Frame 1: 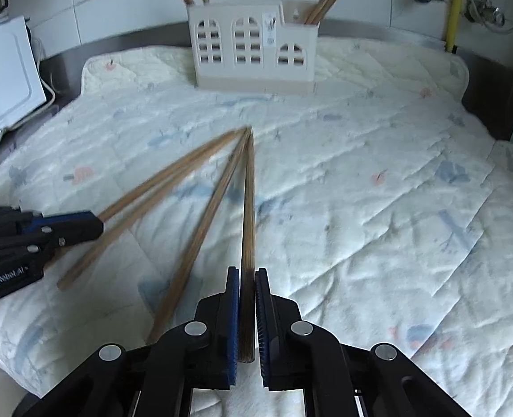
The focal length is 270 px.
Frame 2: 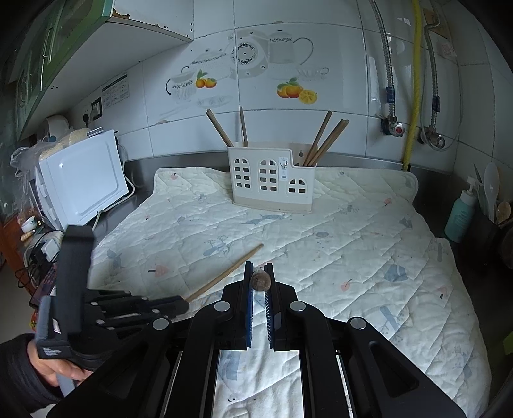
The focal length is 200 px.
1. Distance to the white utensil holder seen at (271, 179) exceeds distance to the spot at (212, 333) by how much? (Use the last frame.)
0.351 m.
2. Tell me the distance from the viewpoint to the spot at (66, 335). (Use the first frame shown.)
0.125 m.
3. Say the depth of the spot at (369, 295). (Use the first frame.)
0.146 m.
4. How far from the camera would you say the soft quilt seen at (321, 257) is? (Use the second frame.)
0.307 m.
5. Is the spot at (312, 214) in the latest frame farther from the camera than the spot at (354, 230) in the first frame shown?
Yep.
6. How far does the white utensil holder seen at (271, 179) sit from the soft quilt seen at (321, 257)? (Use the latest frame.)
0.196 m.
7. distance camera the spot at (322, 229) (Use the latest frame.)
0.373 m.
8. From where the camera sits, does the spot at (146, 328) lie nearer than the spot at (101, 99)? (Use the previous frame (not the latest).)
Yep.
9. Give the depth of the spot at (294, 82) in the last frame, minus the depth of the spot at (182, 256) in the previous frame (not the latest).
0.222 m.
